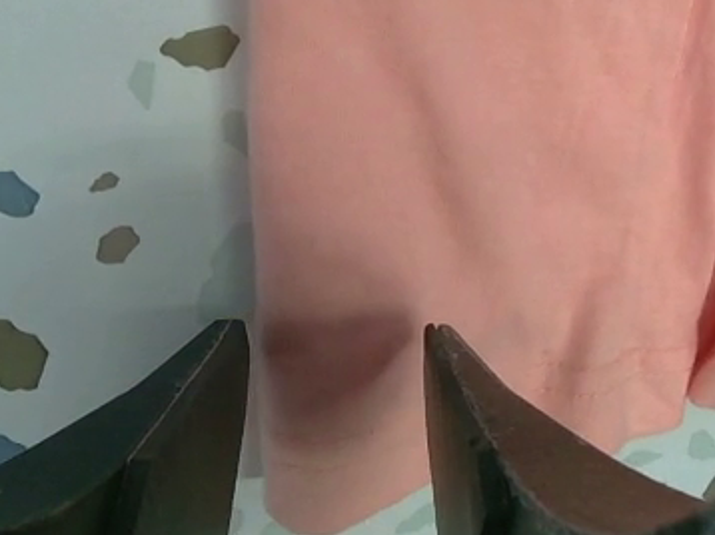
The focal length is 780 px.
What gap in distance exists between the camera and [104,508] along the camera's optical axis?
0.073m

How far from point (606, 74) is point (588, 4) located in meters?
0.016

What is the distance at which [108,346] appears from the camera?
15.3cm

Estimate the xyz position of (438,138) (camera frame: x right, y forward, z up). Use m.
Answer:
(0.016, 0.152, 0.025)

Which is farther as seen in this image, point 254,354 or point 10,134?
point 254,354

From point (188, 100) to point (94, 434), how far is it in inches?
2.65

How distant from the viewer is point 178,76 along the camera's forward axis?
136 mm

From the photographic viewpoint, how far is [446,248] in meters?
0.163

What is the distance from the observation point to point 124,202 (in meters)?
0.142

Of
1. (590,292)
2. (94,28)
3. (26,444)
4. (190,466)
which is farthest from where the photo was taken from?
(590,292)

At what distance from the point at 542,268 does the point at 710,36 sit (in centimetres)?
6.3

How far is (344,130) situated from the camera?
14.3cm

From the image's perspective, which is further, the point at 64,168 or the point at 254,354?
the point at 254,354

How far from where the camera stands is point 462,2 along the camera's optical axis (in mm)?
143

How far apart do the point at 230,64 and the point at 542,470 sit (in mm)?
91

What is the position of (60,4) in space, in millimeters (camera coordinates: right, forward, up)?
(-48, 125, 43)

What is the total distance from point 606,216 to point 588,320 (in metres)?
0.026

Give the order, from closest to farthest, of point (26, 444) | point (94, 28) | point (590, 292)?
point (94, 28) → point (26, 444) → point (590, 292)

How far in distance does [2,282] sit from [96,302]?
1.7 centimetres

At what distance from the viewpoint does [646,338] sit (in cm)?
19.3

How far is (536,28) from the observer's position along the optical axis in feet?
0.495

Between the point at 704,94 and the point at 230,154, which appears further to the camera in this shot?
the point at 704,94

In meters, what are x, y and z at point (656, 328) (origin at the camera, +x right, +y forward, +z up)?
(0.074, 0.194, -0.015)
